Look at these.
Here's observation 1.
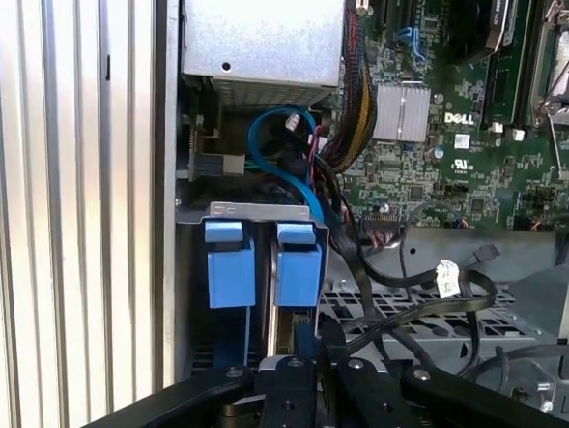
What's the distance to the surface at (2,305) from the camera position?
Its depth is about 315 mm.
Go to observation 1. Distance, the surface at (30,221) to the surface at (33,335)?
About 100 mm apart.
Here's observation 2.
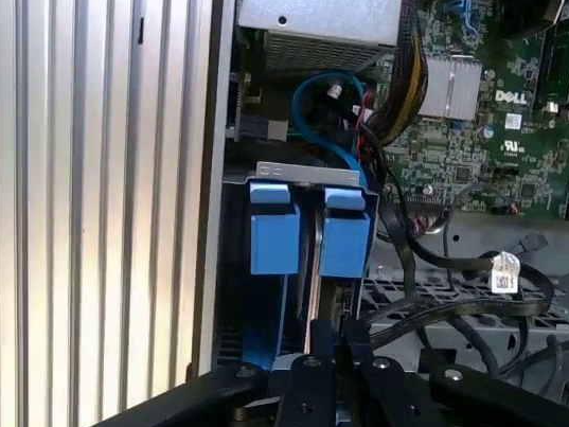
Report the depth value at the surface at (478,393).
95 mm or so.
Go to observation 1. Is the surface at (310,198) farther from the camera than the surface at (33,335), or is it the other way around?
The more distant is the surface at (33,335).
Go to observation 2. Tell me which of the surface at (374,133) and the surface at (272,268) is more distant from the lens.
It's the surface at (374,133).
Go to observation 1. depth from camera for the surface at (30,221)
Roughly 307 mm.
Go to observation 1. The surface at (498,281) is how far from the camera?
It's roughly 355 mm from the lens.
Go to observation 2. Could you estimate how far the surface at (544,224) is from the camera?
About 340 mm from the camera.
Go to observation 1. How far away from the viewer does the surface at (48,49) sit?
Roughly 290 mm.
